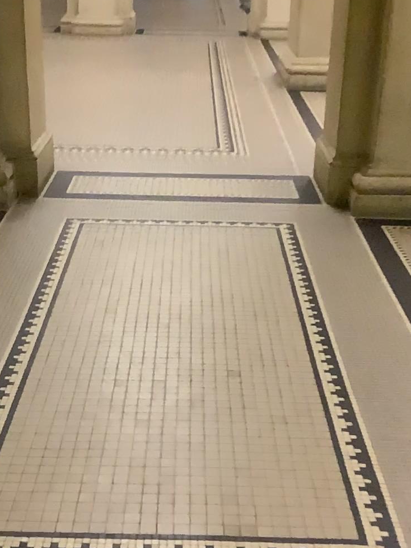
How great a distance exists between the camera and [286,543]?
230 centimetres

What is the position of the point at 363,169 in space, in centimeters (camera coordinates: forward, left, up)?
(496, -87, 58)

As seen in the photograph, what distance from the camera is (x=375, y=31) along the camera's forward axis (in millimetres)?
4695

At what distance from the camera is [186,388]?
306 centimetres

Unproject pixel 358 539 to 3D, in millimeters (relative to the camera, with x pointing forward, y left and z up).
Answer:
(2323, -395, -685)

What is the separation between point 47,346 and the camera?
332 centimetres

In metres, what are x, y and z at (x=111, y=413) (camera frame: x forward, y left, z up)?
(2.89, 0.31, -0.45)

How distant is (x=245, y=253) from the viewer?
428 centimetres

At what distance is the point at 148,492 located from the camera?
8.17ft

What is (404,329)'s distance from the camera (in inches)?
140

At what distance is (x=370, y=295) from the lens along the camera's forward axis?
3868mm

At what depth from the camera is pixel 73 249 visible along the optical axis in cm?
427
